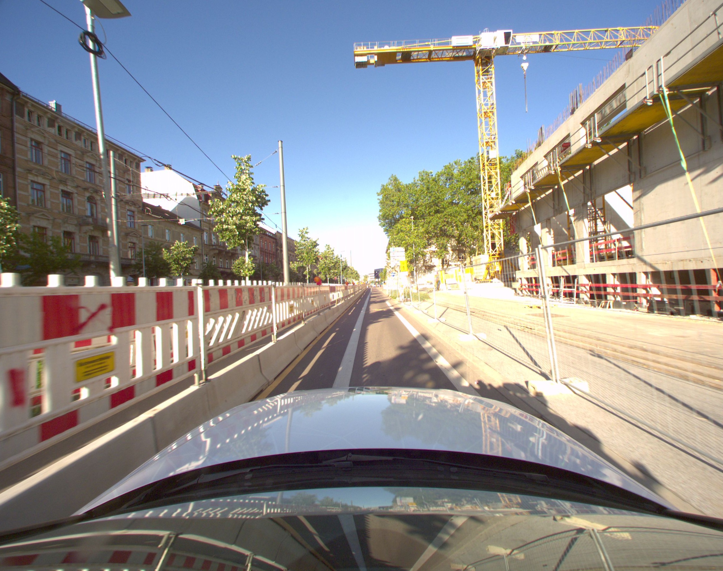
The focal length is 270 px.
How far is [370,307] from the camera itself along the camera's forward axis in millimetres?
19259

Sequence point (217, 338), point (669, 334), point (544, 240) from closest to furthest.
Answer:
point (217, 338)
point (669, 334)
point (544, 240)

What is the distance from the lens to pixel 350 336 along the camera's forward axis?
26.8 feet

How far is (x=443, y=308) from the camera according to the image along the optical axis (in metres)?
15.8

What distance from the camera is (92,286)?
28.7 m

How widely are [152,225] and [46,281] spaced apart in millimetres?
13583

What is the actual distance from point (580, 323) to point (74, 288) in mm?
40298

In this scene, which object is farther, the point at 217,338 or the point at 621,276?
the point at 621,276

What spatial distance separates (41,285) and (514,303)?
127ft

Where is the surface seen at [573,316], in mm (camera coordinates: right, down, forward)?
(7158, 1095, 9355)

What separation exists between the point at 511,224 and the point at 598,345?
23.6 metres

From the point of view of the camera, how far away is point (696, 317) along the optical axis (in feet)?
26.7

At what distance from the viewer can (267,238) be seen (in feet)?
253

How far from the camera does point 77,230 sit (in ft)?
89.7

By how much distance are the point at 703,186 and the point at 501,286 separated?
28.6 meters

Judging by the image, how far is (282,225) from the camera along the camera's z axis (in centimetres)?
1547

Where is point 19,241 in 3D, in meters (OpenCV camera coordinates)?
(-14.24, -1.70, 11.10)

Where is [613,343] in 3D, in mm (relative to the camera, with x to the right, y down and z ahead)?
(5014, 1204, 5496)

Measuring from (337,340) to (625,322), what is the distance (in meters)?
8.10

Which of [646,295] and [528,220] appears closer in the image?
[646,295]

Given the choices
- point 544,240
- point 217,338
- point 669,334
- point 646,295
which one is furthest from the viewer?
point 544,240

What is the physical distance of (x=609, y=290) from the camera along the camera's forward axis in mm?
14365

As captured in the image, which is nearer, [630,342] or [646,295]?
[630,342]
